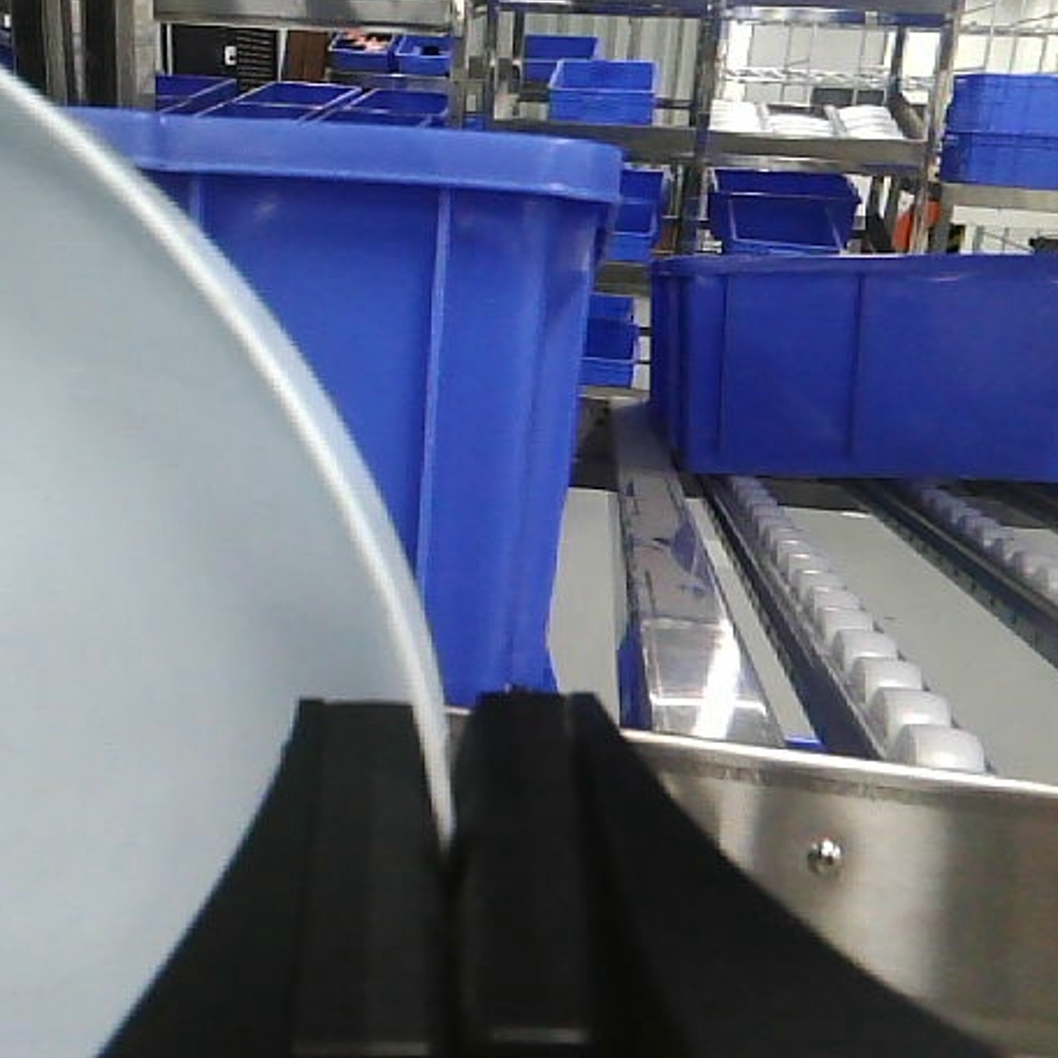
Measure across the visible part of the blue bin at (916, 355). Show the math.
Real size: about 16.2 cm
Endpoints: (915, 477), (918, 259)
Size in the image = sqrt((918 - 915)^2 + (477 - 259)^2) = 218 px
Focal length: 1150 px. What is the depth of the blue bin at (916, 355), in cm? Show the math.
Depth = focal length * real size / size in the image = 1150 * 16.2 / 218 = 85.5 cm
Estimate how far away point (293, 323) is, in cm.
29.8
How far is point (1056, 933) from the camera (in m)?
0.300
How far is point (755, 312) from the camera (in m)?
0.853
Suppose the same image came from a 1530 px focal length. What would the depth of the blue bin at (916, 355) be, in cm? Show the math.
Depth = focal length * real size / size in the image = 1530 * 16.2 / 218 = 113.7 cm
